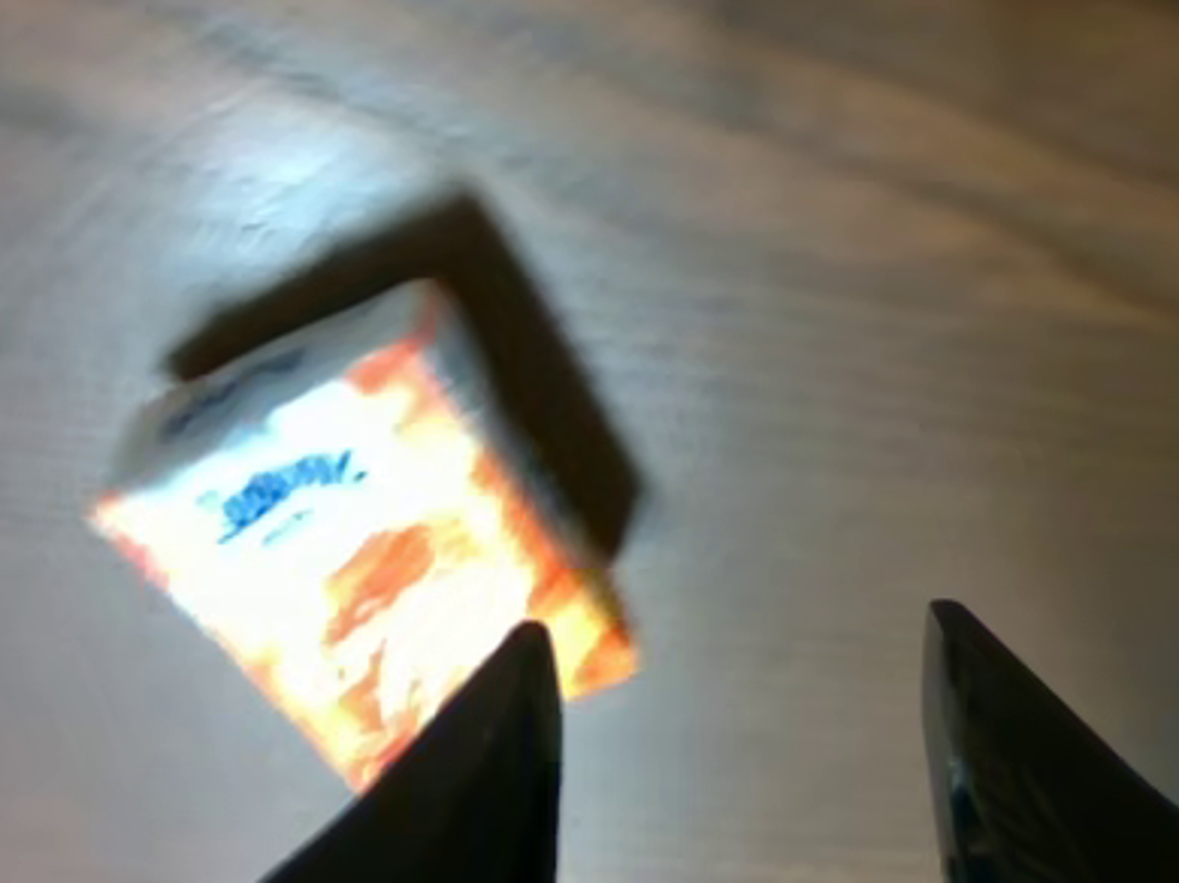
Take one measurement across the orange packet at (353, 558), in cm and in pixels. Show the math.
Physical size ≈ 5.3 cm
Endpoints: (213, 637), (530, 460)
Apparent size = sqrt((530 - 213)^2 + (637 - 460)^2) = 363 px
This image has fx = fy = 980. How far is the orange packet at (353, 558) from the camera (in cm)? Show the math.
Distance = focal length * physical size / apparent size = 980 * 5.3 / 363 = 14.3 cm
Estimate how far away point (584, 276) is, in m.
0.159
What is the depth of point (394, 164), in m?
0.146
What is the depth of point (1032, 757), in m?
0.066
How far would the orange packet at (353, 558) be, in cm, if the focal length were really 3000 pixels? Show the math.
Distance = focal length * physical size / apparent size = 3000 * 5.3 / 363 = 43.8 cm
